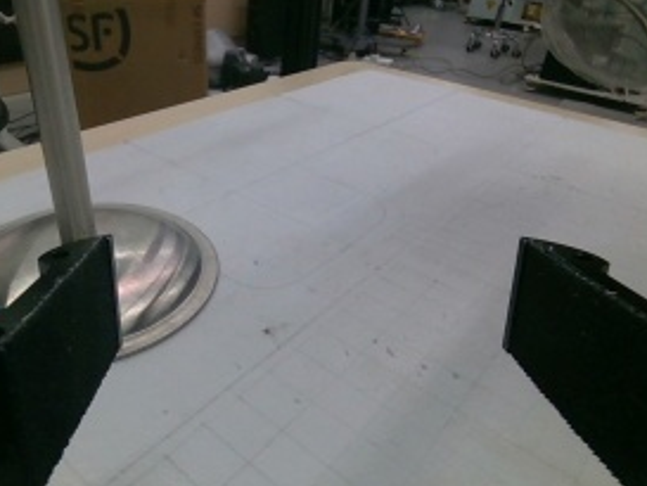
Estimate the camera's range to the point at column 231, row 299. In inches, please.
10.7

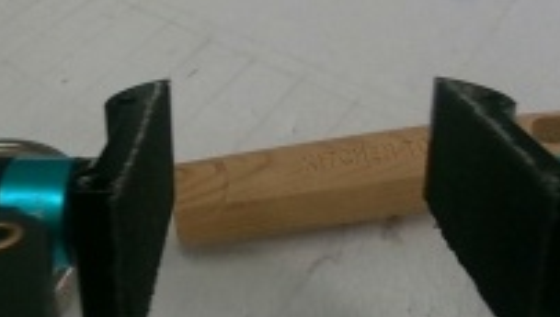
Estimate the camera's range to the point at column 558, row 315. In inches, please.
2.9

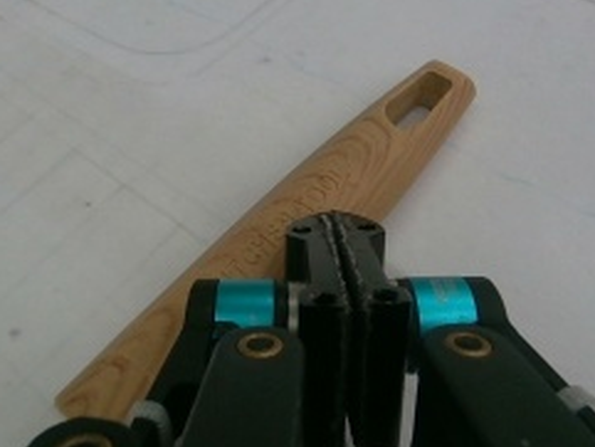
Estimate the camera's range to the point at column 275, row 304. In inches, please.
3.1

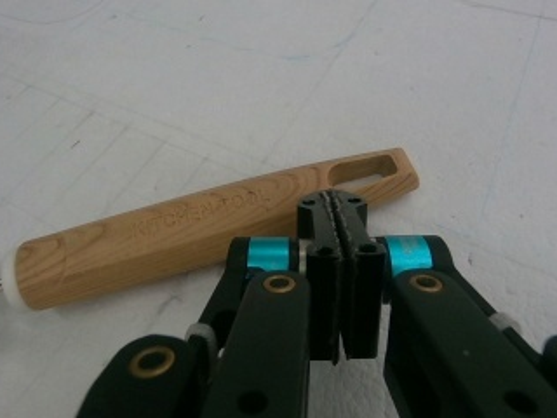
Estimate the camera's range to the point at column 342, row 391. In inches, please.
3.8

